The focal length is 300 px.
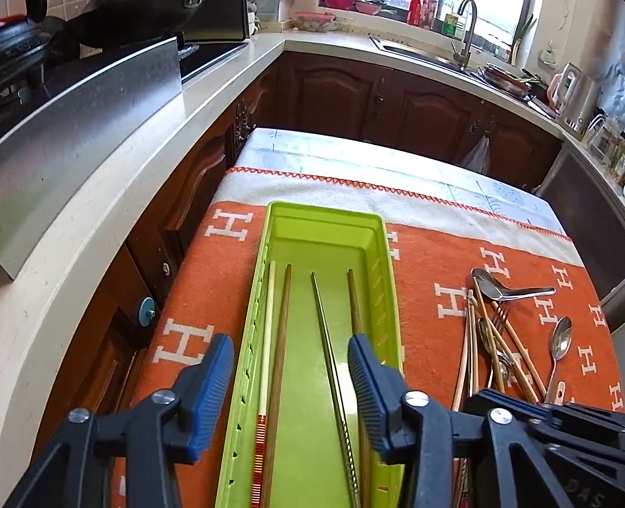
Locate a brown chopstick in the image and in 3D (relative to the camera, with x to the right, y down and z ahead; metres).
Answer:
(280,345), at (-0.026, 0.077, 0.241)

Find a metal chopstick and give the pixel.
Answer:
[329, 350]

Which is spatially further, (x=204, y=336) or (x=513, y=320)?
(x=513, y=320)

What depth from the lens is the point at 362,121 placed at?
0.937 meters

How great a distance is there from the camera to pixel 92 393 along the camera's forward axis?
210 millimetres

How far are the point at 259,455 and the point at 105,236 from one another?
20.5 cm

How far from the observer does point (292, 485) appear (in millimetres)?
169

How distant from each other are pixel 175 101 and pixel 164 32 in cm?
31.8

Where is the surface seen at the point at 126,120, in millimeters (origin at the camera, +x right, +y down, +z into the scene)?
(-198, -150, 253)

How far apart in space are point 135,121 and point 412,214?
1.207 ft

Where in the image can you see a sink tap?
(470, 37)

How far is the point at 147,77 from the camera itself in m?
0.267

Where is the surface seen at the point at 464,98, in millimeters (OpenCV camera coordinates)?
(525, -527, 809)

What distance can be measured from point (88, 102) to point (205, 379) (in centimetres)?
26.4

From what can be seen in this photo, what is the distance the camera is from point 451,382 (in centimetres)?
24.1

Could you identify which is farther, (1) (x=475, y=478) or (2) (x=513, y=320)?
(2) (x=513, y=320)

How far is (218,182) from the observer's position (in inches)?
20.41

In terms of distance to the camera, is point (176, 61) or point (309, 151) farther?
point (309, 151)

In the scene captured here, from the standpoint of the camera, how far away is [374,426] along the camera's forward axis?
0.243ft

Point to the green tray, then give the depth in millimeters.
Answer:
[377, 248], 293 millimeters

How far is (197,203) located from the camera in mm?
440

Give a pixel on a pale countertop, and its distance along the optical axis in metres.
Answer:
(61, 248), 0.161 metres

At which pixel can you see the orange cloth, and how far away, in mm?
(432, 340), 268 mm
